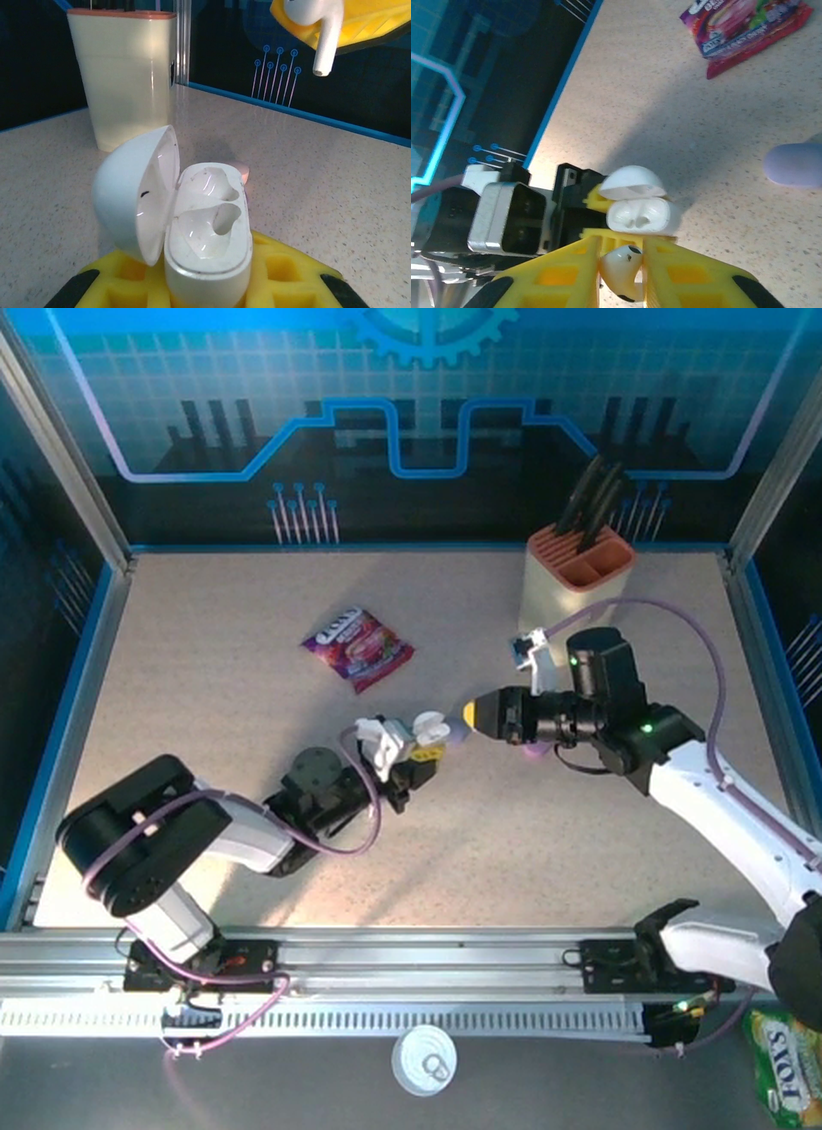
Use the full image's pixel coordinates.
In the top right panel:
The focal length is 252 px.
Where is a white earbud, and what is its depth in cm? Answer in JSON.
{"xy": [621, 272], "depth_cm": 8.6}
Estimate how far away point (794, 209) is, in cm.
24.0
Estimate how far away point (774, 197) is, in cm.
25.5
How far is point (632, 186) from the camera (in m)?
0.15
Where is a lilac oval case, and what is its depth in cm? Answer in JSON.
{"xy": [796, 164], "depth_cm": 22.6}
